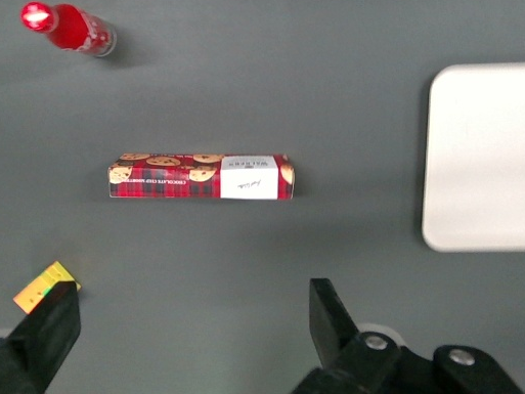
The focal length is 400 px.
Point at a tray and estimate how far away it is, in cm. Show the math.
Pixel: (488, 159)
Opposite edges: (482, 64), (482, 251)
Size in pixels = 251 - 64 = 187 px
True size ≈ 27.0 cm
Depth = focal length * true size / size in pixels = 400 * 27.0 / 187 = 57.8 cm
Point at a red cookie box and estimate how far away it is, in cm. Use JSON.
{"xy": [200, 176], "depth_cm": 49.2}
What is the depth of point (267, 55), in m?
0.551
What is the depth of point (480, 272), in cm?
59.3
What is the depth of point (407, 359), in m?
0.102
